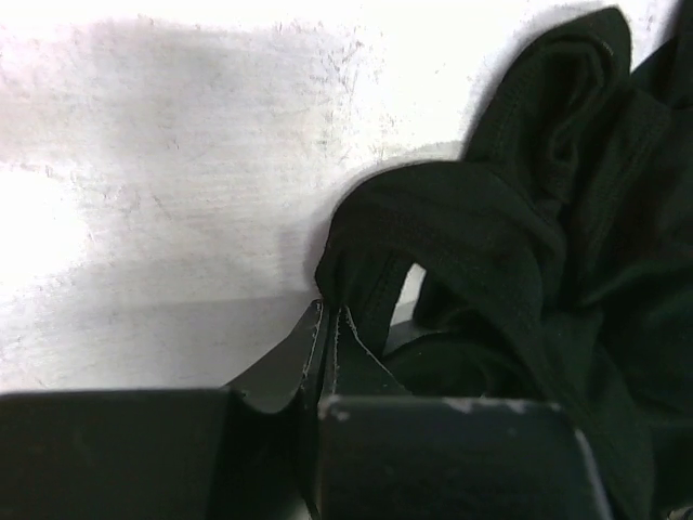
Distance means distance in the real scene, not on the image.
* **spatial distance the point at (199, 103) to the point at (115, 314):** 6.6cm.
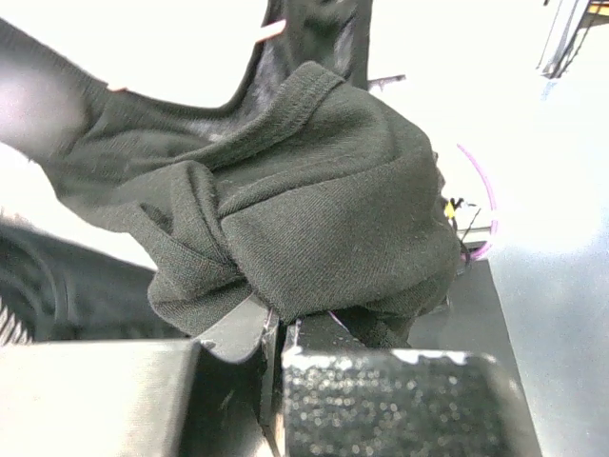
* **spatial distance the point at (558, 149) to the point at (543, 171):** 4.4cm.
